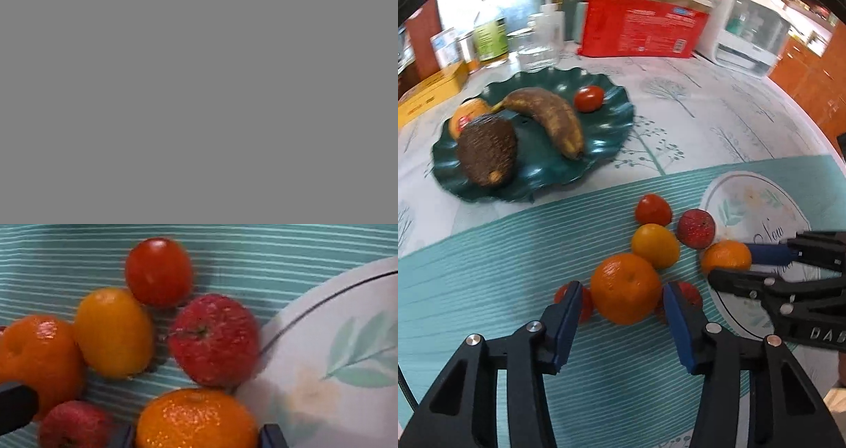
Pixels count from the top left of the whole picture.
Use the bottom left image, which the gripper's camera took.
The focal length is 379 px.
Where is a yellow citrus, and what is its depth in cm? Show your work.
Pixel: (114, 339)
Endpoints: (96, 290), (134, 376)
Size in the image = sqrt((134 - 96)^2 + (376 - 290)^2) = 94 px
Physical size ≈ 3.7 cm
Depth = focal length * physical size / size in the image = 379 * 3.7 / 94 = 14.9 cm
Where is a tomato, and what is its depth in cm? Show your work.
Pixel: (158, 271)
Endpoints: (152, 237), (166, 310)
Size in the image = sqrt((166 - 152)^2 + (310 - 237)^2) = 74 px
Physical size ≈ 3.0 cm
Depth = focal length * physical size / size in the image = 379 * 3.0 / 74 = 15.4 cm
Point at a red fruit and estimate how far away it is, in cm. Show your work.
Pixel: (214, 338)
Endpoints: (174, 318), (256, 364)
Size in the image = sqrt((256 - 174)^2 + (364 - 318)^2) = 94 px
Physical size ≈ 3.3 cm
Depth = focal length * physical size / size in the image = 379 * 3.3 / 94 = 13.3 cm
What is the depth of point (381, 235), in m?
0.14
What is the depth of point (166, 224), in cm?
17.9
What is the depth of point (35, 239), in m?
0.21
